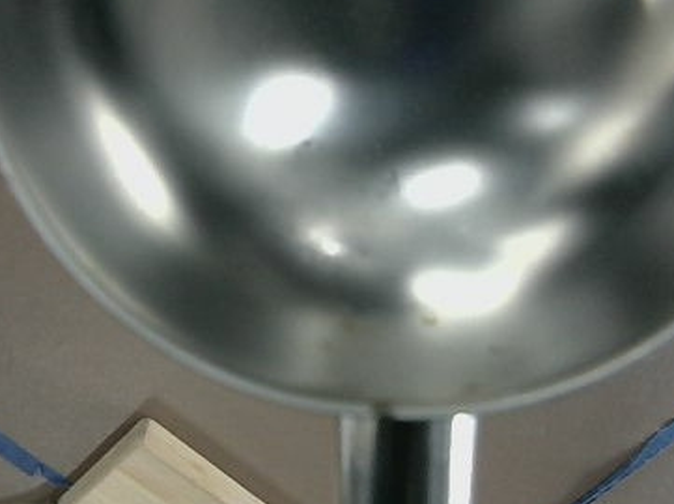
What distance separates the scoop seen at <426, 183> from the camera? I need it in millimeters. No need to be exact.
123 mm
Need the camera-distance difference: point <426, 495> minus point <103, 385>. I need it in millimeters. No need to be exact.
-272 mm
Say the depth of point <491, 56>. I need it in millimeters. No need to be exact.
125 mm
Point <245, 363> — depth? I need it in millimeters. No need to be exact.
113 mm
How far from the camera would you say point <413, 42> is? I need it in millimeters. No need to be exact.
125 mm
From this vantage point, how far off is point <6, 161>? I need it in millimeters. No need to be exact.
115 mm
